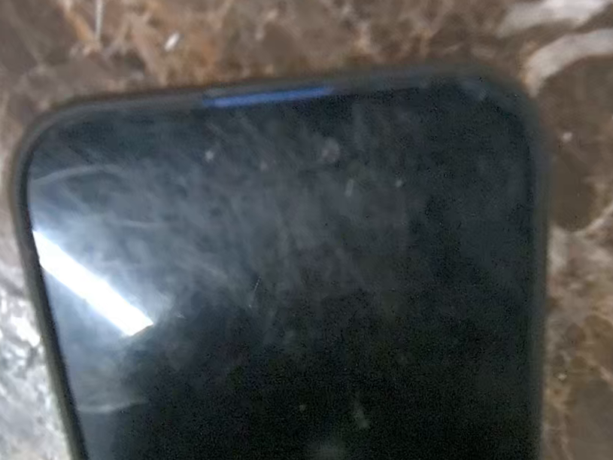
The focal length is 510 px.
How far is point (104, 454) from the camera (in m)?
0.08
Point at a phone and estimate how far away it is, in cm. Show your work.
Pixel: (285, 244)
Edge pixels: (60, 402), (540, 402)
Apparent size = 540 - 60 = 480 px
Real size: about 7.3 cm
Distance = focal length * real size / apparent size = 510 * 7.3 / 480 = 7.8 cm
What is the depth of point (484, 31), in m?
0.09
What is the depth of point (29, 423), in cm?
10.6
